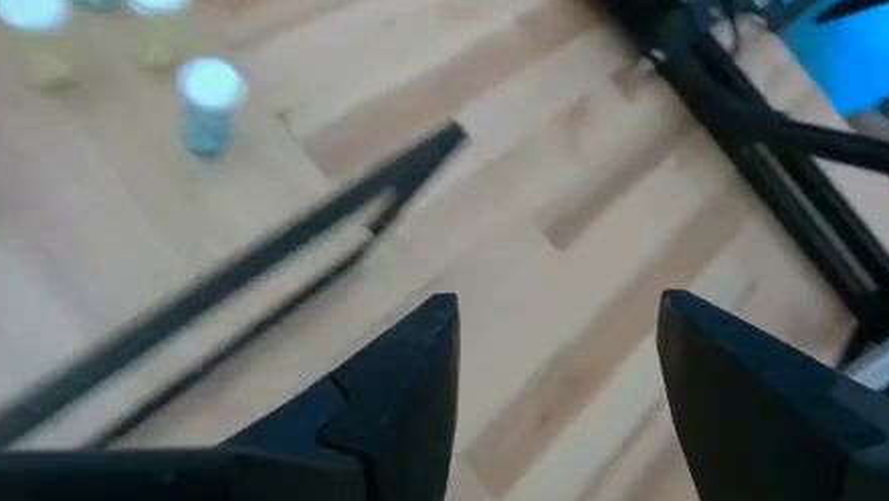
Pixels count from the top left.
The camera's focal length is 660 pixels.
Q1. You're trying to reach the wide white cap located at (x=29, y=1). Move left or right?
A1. left

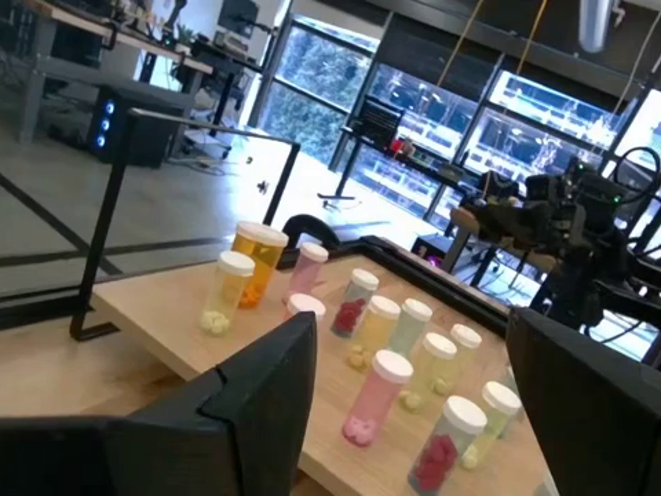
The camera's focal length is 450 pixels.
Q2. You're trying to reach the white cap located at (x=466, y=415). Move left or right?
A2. right

